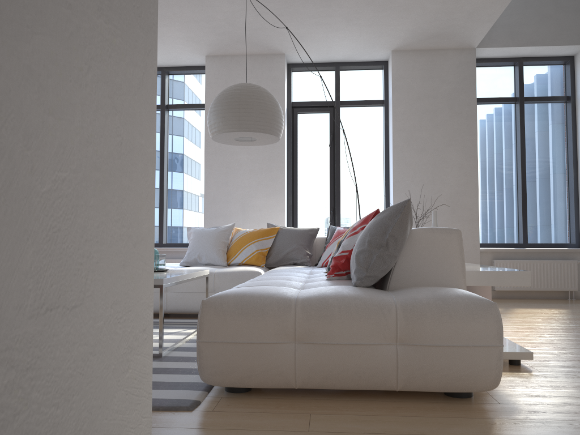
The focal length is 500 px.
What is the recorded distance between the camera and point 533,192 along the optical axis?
6.35m

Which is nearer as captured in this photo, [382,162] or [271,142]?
[271,142]

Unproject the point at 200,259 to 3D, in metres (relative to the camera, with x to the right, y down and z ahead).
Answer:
(-0.88, 0.41, 4.92)

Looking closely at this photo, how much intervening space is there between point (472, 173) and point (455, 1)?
1.98 meters

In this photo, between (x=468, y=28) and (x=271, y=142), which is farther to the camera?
(x=468, y=28)

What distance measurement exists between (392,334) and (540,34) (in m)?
5.42

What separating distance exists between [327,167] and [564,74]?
3235mm

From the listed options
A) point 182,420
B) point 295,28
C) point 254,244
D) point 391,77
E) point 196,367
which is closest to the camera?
point 182,420

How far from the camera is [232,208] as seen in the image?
6.15 metres

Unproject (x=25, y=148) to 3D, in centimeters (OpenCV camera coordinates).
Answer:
(-11, -3, 21)

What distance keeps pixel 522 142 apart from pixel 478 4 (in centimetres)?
205

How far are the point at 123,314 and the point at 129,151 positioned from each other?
102mm

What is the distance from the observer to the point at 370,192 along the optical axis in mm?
6503

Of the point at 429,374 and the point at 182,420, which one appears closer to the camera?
the point at 182,420

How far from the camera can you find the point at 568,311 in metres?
4.84

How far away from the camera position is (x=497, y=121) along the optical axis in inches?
253

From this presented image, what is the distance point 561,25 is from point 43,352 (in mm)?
7051

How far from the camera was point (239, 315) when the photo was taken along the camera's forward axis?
207 centimetres

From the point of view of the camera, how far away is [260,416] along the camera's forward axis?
1858mm

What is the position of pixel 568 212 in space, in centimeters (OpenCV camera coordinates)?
(349, -7, 630)

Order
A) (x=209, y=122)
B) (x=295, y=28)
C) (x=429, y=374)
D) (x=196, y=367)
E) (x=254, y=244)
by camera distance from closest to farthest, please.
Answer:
(x=429, y=374) → (x=196, y=367) → (x=209, y=122) → (x=254, y=244) → (x=295, y=28)

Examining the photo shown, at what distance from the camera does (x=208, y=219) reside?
6169mm

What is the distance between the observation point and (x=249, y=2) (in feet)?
16.1
